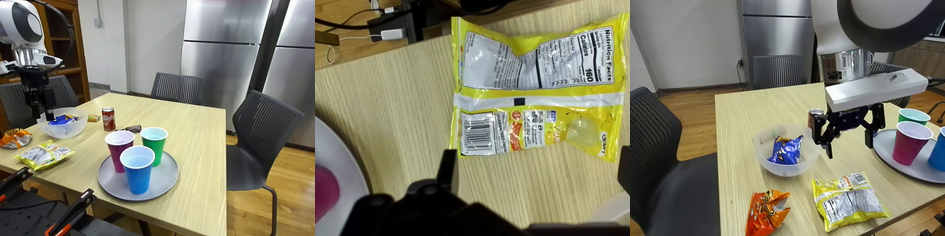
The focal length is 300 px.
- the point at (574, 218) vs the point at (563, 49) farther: The point at (574, 218).
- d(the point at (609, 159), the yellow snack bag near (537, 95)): 8.8 cm.
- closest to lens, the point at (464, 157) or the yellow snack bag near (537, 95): The yellow snack bag near (537, 95).
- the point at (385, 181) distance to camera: 34.6 cm.
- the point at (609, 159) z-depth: 26.7 cm.
